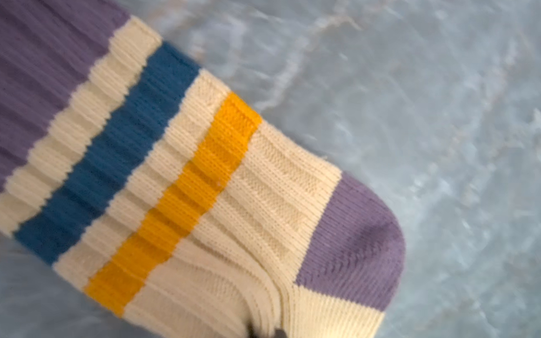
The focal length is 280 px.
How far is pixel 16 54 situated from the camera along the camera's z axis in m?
0.075

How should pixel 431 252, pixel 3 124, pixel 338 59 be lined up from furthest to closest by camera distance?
pixel 431 252 > pixel 338 59 > pixel 3 124

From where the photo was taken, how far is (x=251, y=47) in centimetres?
9.4

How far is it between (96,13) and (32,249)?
0.221ft

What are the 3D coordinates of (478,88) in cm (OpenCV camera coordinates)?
(8.4, -3.0, 12.0)

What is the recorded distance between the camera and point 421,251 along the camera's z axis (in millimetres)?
121

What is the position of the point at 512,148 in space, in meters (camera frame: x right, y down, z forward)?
(0.106, -0.008, 0.129)

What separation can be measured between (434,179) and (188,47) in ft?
0.345

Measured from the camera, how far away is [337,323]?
109mm

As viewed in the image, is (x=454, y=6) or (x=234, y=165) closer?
(x=234, y=165)

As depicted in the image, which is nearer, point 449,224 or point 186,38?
point 186,38

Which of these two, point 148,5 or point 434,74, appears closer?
point 148,5

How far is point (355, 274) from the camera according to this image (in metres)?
0.109

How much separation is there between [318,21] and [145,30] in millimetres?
55

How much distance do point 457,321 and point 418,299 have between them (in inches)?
1.08

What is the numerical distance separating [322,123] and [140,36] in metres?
0.064

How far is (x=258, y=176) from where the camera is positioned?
3.71 inches

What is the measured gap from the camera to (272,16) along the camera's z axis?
3.72 inches

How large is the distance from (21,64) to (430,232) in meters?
0.152

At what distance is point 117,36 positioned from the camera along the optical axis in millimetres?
81

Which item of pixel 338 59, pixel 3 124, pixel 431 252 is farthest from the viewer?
pixel 431 252

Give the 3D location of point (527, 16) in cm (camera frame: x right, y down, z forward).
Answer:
(10.4, -5.8, 12.3)

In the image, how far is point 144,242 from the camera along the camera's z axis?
0.087 metres
